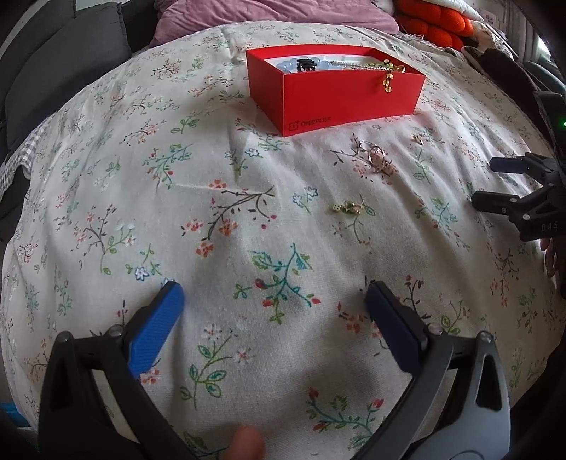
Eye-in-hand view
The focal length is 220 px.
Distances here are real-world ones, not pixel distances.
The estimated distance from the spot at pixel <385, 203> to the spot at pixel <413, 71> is 186 mm.
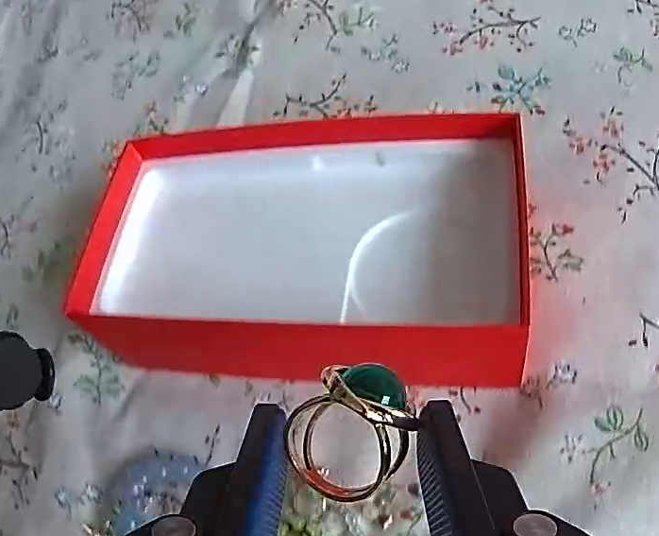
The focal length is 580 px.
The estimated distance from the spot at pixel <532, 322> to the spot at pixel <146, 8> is 354 mm.
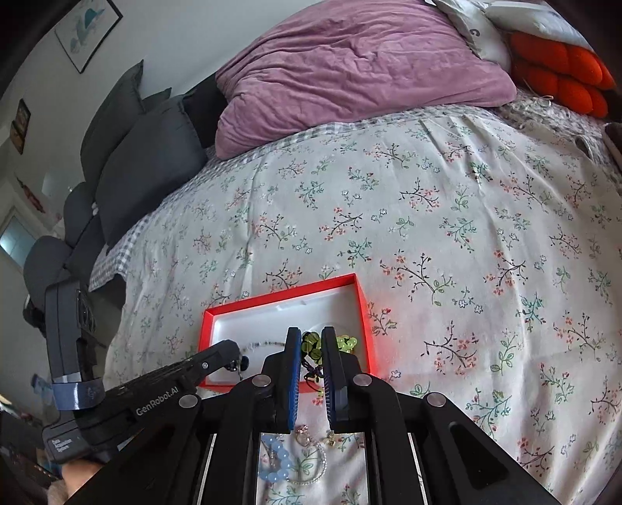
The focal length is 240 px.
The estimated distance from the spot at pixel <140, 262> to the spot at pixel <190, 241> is 283 mm.
